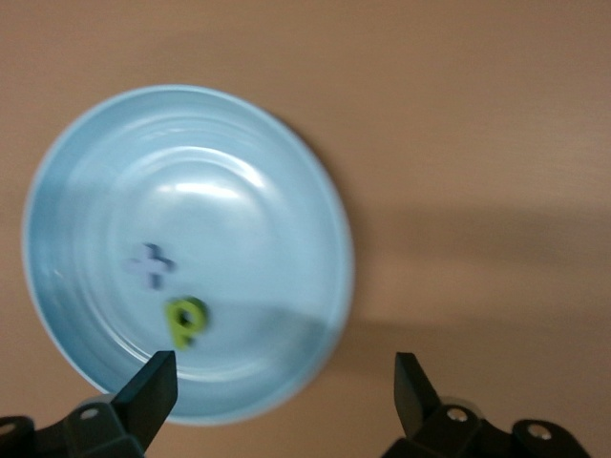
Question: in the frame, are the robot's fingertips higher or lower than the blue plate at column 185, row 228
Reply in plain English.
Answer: The robot's fingertips are lower in the frame.

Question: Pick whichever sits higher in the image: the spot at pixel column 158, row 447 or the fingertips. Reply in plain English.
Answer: In the image, the fingertips appear higher than the spot at pixel column 158, row 447.

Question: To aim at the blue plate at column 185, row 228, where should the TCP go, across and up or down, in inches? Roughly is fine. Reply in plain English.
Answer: 3 in to the left and 2 in up in the end effector's frame.

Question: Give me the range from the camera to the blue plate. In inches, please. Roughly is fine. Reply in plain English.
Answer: Estimated at 9 in.

